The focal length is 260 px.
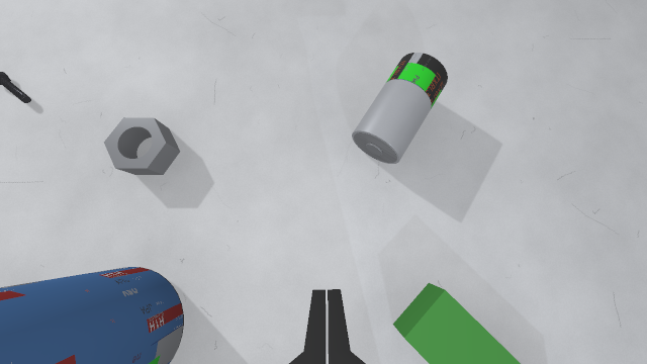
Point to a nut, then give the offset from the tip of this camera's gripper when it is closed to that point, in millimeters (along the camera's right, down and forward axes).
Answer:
(131, 142), offset (-124, -79, 50)

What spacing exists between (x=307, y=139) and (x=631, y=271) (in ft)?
0.725

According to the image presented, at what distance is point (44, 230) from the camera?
164mm

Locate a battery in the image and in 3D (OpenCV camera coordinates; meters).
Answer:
(400, 107), at (0.043, -0.042, 0.148)

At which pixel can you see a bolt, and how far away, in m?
[14,88], 0.176 m

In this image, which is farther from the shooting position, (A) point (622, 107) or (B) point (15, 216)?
(A) point (622, 107)

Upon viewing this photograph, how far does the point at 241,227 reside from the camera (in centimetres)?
16.6

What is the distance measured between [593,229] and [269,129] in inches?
8.66

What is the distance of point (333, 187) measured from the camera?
17.2 centimetres

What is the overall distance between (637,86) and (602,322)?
0.549 feet

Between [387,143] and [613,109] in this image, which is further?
[613,109]

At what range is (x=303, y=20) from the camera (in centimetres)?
19.7

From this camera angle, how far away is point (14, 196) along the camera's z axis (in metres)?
0.168

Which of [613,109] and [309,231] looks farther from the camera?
[613,109]

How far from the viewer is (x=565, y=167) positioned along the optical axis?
17.7cm

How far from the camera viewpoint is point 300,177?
173 millimetres

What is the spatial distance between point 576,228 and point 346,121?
0.164m

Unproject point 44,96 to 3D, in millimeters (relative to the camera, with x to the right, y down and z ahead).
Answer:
(-192, -59, 182)

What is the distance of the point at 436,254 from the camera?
0.539 ft

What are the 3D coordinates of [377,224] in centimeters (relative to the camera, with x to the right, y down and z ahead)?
(3.4, 2.7, 16.7)
